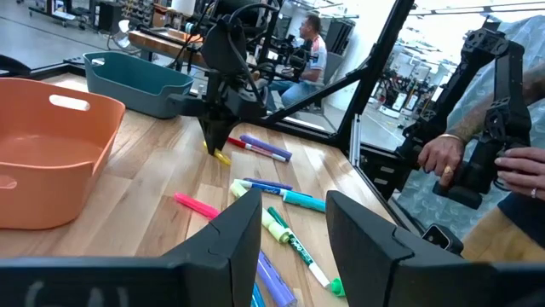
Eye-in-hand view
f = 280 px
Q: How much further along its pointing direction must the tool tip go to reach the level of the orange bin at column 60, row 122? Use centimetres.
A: Still 28.5 centimetres.
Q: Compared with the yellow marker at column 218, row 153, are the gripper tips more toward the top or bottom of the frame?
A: The gripper tips are closer to the bottom edge than the yellow marker at column 218, row 153.
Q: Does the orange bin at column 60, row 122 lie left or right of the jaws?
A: I'm going with left.
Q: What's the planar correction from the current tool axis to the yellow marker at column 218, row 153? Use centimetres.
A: Go 11.7 centimetres left and 11.6 centimetres down.
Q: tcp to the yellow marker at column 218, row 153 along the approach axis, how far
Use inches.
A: 15.4 inches.
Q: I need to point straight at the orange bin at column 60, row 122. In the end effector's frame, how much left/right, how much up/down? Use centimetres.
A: The gripper should go 31.7 centimetres left and 3.1 centimetres down.
